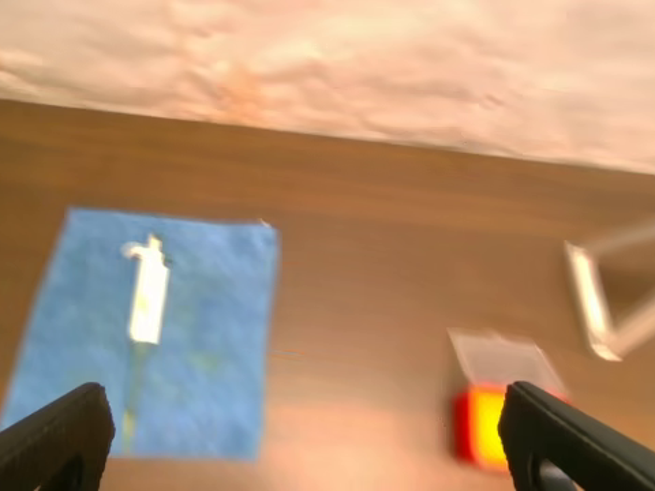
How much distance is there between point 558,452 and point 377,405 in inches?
20.01

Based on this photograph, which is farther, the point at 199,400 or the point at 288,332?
the point at 288,332

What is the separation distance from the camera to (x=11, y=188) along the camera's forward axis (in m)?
0.587

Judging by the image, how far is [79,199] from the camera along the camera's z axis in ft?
1.964

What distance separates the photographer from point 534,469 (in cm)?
8.1

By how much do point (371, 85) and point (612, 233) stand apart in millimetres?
453

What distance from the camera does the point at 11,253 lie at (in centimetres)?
54.9

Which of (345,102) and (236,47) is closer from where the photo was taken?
(236,47)

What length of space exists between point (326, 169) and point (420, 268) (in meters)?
0.208

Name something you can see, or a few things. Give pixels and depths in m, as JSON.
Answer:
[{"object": "pipette", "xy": [148, 295], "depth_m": 0.546}, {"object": "blue cloth", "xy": [209, 328], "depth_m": 0.553}]

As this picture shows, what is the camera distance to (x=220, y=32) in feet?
1.832

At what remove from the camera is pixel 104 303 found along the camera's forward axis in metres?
0.543

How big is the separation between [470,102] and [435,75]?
78mm

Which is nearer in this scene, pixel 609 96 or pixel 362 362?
pixel 362 362

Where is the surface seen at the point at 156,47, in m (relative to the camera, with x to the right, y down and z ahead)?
(-0.230, -0.266, 0.576)

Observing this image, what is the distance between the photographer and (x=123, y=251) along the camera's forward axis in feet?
1.888

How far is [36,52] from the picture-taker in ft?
1.902

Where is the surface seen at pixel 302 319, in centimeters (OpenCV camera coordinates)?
(-3.4, 9.8, 58.4)
